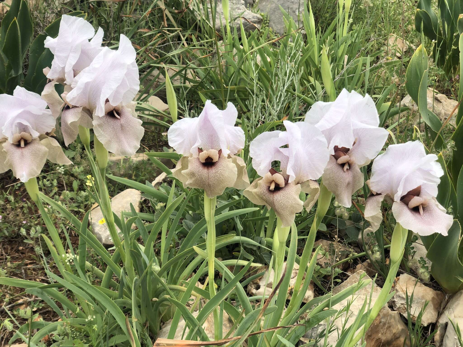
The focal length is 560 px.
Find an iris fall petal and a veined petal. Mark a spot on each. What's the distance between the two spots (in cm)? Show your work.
Iris fall petal: pixel (424, 219), depth ≈ 64.5 cm
Veined petal: pixel (107, 80), depth ≈ 68.3 cm
Difference across the image ≈ 41.1 cm
Depth difference = 68.3 - 64.5 = 3.8 cm
Distance = √(difference across the image² + depth difference²) = √(41.1² + 3.8²) = 41.3 cm
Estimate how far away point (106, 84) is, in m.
0.679
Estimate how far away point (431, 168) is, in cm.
63.1
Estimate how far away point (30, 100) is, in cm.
71.4
